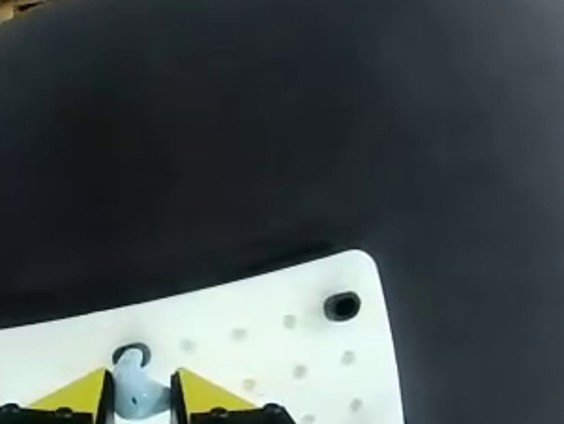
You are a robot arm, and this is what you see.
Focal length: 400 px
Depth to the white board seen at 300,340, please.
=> 148 mm.
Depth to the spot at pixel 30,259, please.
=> 145 mm.
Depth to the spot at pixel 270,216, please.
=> 164 mm.
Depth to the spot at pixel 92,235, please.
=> 152 mm.
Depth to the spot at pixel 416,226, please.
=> 171 mm.
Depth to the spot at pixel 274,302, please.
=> 150 mm.
